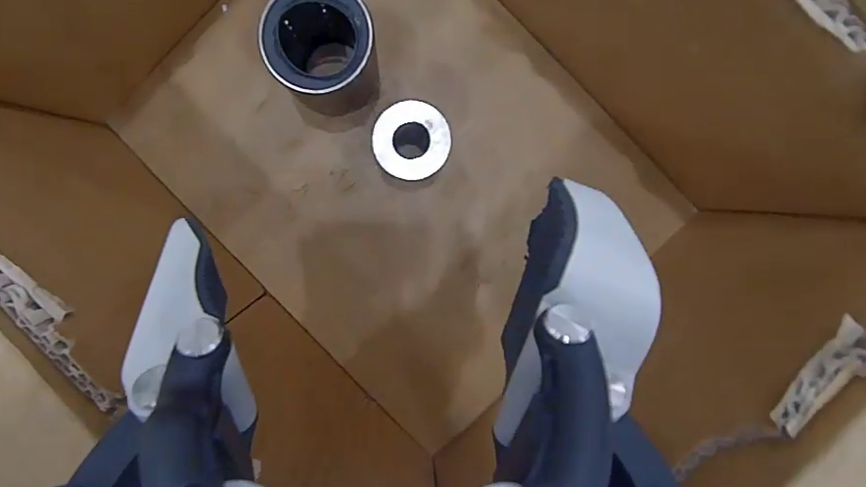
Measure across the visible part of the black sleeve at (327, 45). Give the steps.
Actual span ≈ 5.1 cm
Endpoints: (260, 53), (375, 41)
Span in pixels = sqrt((375 - 260)^2 + (53 - 41)^2) = 116 px
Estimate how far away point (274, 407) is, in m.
0.194
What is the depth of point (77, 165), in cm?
21.7
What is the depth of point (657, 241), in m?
0.268
